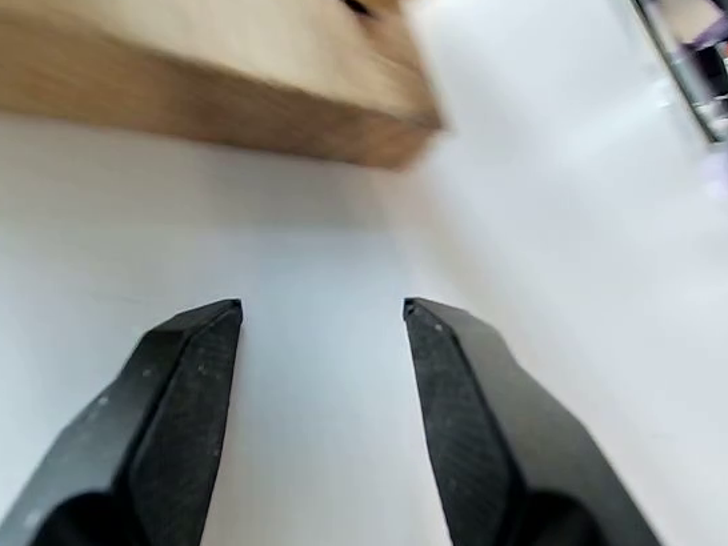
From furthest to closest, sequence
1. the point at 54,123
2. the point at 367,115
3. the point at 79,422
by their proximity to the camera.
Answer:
the point at 367,115
the point at 54,123
the point at 79,422

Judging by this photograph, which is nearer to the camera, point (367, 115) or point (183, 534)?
point (183, 534)

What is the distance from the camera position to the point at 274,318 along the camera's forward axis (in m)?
0.102

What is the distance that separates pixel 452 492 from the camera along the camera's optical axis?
70 mm

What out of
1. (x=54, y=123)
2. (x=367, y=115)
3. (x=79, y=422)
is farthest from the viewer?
(x=367, y=115)

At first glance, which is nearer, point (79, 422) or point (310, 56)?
point (79, 422)

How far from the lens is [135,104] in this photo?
88 mm

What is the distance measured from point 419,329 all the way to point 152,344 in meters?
0.053

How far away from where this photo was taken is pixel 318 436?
0.097m

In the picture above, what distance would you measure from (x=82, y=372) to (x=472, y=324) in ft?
0.249

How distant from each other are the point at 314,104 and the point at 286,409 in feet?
0.256

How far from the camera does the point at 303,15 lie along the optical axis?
0.361 ft

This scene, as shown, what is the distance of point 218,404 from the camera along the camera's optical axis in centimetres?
7.9

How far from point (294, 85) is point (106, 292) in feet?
0.211

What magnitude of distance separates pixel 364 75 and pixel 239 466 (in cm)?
10.7

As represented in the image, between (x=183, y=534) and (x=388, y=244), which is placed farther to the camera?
(x=388, y=244)

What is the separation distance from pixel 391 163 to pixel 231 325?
3.46 inches

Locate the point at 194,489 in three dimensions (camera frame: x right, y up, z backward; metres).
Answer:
(-0.030, -0.038, -0.068)

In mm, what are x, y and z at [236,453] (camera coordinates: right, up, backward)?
(-28, -40, -86)

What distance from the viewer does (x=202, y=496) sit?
0.231 feet

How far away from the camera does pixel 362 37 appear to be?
0.122 m

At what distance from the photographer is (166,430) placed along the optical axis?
0.059 m

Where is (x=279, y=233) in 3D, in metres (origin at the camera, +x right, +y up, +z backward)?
(-0.024, 0.011, -0.112)
